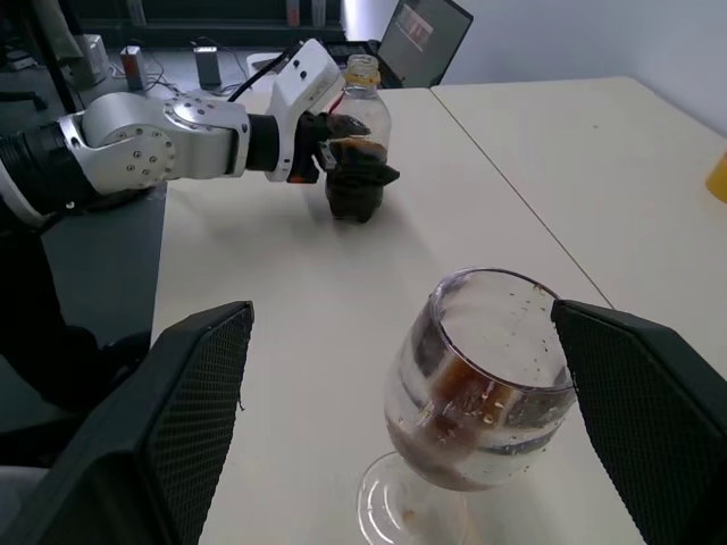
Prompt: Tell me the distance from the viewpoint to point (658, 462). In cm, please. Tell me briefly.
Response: 6.8 centimetres or so.

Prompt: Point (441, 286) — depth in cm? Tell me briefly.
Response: Close to 18.5 centimetres.

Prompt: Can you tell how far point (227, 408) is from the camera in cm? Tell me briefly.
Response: 8.5 centimetres.

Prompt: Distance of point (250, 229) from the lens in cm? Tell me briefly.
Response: Close to 42.7 centimetres.

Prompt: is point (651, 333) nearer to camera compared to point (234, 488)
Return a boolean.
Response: true

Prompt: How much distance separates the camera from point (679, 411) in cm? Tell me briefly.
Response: 6.4 centimetres.

